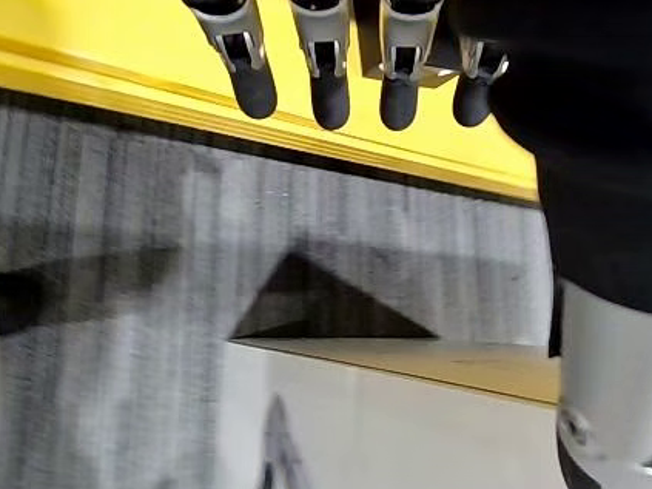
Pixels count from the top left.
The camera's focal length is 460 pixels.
### Estimate the distance from the camera to the spot at pixel (144,134). (Unit: meters)
0.584 metres

### Which is closer: the spot at pixel (239,23), the spot at pixel (228,310)?
the spot at pixel (239,23)

### Now determine: the spot at pixel (173,296) or the spot at pixel (504,310), which is farther from the camera?
the spot at pixel (504,310)

### How far off is the spot at pixel (54,432) from whoever took this picture? (Unit: meters)
0.520 metres

### In this image, is the spot at pixel (429,423) over 0.13 metres away from the camera? Yes or no?
yes

### So how far is the spot at pixel (54,432) from the spot at pixel (429,423)? (Unit: meters)
0.441 metres

